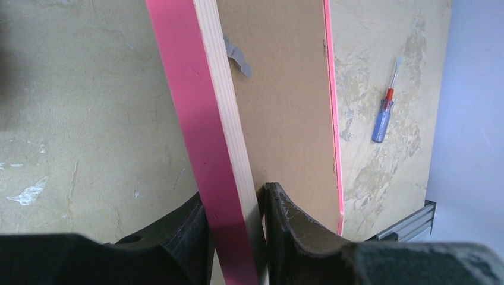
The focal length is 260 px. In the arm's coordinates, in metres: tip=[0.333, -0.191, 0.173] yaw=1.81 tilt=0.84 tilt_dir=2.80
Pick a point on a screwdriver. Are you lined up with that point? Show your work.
Screwdriver: at (384, 115)
Going straight down, the gripper lands at: (171, 147)
Error right in the picture ≈ 0.390 m
Error up in the picture ≈ 0.030 m
Picture right, in the arm's axes = (cos(yaw), sin(yaw)) = (cos(1.81), sin(1.81)) = (-0.237, 0.972)
Picture up, in the arm's axes = (-sin(yaw), cos(yaw)) = (-0.972, -0.237)
Move = error right × picture right + error up × picture up = 0.390 × (-0.237, 0.972) + 0.030 × (-0.972, -0.237) = (-0.122, 0.372) m
Target = tip + move = (0.333, -0.191) + (-0.122, 0.372) = (0.211, 0.181) m
Distance to move = √((-0.122)² + 0.372²) = 0.391 m
Lined up (within 0.02 m)? 0.391 ≥ 0.02, so no
